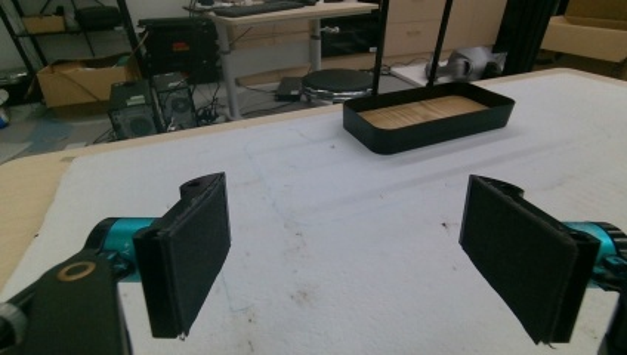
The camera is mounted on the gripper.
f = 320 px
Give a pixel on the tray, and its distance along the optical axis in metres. [414, 136], 0.36 meters
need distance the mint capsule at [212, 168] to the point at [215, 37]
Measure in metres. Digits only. Mint capsule not visible
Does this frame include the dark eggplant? No
